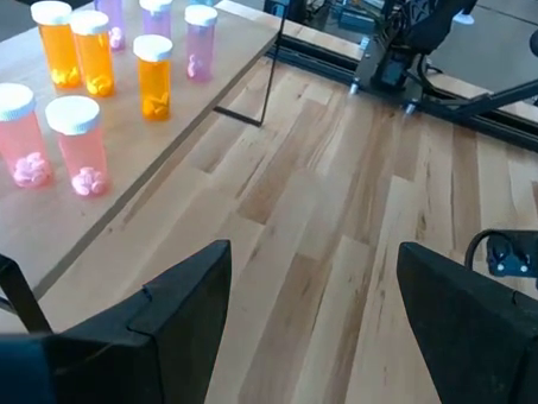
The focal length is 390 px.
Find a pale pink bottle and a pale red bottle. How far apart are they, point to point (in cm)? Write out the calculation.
Pale pink bottle: pixel (4, 100), depth ≈ 20.3 cm
Pale red bottle: pixel (73, 112), depth ≈ 20.9 cm
Gap in the image plane ≈ 3.4 cm
Depth gap = 20.9 - 20.3 = 0.6 cm
Total distance = √(gap in the image plane² + depth gap²) = √(3.4² + 0.6²) = 3.5 cm
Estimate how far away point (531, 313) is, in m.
0.067
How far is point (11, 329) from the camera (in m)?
0.318
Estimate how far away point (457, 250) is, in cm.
47.8
